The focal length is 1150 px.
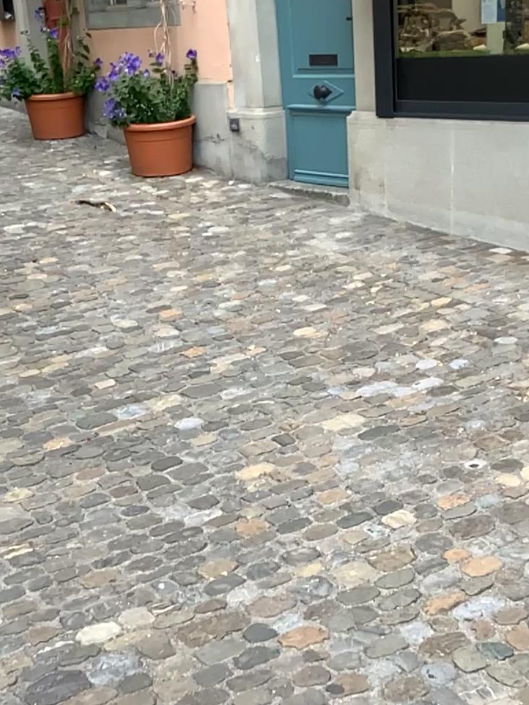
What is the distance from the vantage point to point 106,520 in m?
3.37

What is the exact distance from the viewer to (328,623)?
2.78 meters

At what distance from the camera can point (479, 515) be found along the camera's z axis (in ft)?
10.7

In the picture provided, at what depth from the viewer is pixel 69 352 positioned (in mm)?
4830

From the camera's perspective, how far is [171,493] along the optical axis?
3.52 m

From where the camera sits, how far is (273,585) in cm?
297

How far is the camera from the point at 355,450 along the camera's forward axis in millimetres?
3736

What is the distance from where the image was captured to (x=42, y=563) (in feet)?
10.3
